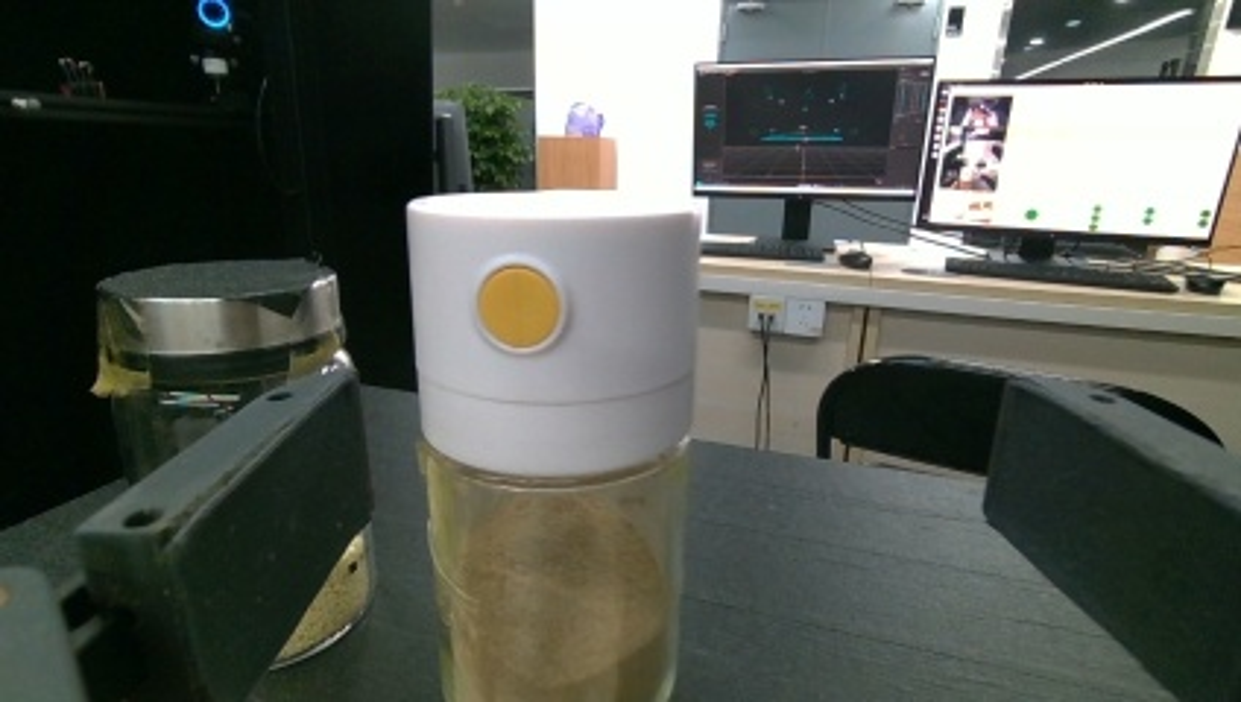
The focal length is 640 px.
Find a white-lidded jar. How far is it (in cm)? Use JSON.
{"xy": [551, 440], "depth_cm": 11.3}
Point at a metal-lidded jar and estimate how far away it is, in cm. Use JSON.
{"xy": [220, 381], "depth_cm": 15.0}
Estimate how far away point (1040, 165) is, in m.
1.454
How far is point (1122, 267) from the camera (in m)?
1.439
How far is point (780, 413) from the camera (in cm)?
152.9
